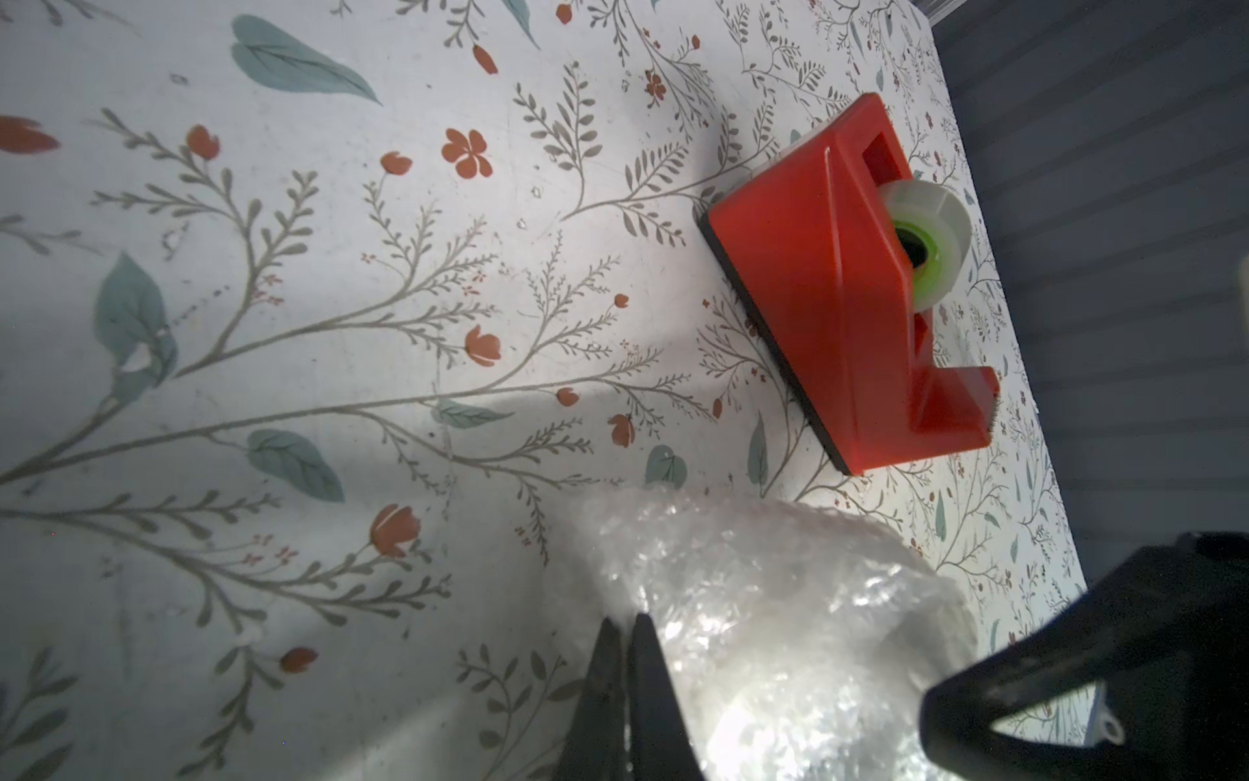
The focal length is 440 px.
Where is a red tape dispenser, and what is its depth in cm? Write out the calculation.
Pixel: (832, 291)
Endpoints: (793, 148), (965, 452)
Size in pixels = √((965 - 793)² + (452 - 148)²) = 349 px
Actual size ≈ 14.6 cm
Depth = focal length × actual size / size in pixels = 440 × 14.6 / 349 = 18.4 cm
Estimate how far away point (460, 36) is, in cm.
14.8
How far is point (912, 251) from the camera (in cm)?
17.5
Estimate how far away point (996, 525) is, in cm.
36.1
